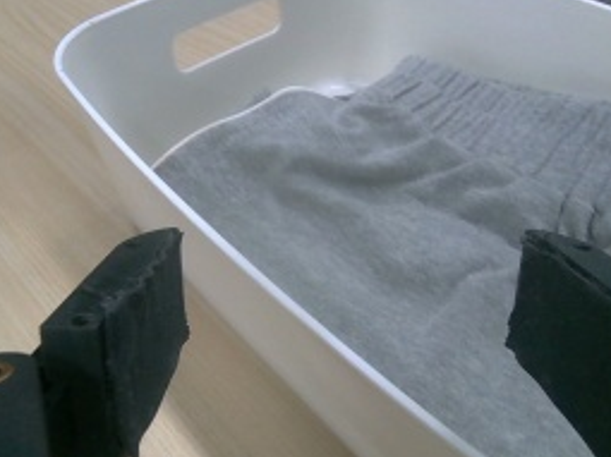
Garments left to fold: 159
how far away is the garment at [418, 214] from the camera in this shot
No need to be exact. 0.24 m
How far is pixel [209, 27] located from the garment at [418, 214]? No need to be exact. 0.26 m
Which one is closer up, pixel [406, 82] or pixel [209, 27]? pixel [406, 82]
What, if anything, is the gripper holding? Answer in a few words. Nothing
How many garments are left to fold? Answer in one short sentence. There are 159 garments left to fold.
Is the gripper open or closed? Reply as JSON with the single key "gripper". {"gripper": "open"}
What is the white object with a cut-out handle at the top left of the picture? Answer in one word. Bin
